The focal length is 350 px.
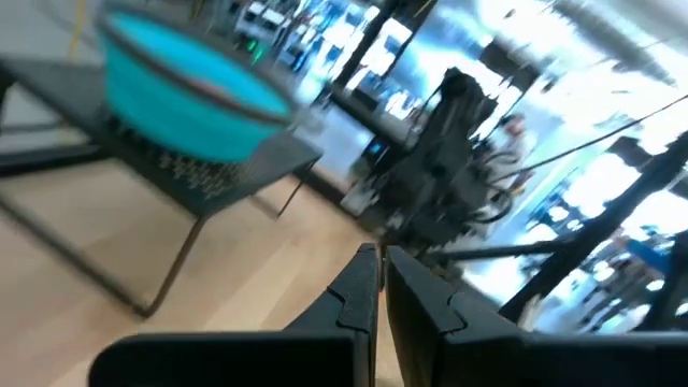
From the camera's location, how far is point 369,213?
0.770 metres

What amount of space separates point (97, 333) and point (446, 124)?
0.616 meters

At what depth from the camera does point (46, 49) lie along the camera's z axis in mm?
2336

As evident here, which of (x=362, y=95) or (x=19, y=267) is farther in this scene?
(x=362, y=95)

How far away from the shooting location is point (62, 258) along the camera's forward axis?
317 mm

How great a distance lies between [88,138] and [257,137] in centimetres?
13.0

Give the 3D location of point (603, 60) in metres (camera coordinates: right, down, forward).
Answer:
(2.365, -1.255, 3.168)

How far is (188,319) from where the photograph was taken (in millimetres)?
341

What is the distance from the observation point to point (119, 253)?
14.04 inches

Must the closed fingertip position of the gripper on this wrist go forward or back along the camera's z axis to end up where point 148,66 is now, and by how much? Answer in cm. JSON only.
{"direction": "forward", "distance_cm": 13.2}

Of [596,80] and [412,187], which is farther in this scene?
[596,80]

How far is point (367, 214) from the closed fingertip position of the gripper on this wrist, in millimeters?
664

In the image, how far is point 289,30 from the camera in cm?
453.2

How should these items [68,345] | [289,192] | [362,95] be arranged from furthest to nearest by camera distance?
[362,95], [289,192], [68,345]

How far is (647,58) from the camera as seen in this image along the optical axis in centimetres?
307.3

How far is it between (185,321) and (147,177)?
0.153m

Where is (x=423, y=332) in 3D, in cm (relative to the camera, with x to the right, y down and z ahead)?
(1.5, 2.7, 6.8)

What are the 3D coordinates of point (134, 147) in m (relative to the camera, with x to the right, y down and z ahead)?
(-0.172, -0.040, 0.281)

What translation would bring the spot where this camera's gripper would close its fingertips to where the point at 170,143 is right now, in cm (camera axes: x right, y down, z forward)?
(-15.8, -6.4, 18.1)

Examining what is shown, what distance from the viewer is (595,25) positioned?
10.173 ft

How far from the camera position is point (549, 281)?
27.81 inches

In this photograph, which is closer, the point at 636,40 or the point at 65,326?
the point at 65,326

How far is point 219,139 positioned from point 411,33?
106.0cm

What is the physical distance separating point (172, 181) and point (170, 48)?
185mm

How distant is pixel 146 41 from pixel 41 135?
18.4 centimetres

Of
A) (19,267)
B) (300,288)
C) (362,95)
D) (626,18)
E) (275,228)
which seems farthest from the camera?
(626,18)

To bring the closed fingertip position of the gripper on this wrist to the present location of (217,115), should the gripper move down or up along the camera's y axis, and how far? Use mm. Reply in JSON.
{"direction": "up", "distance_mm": 82}
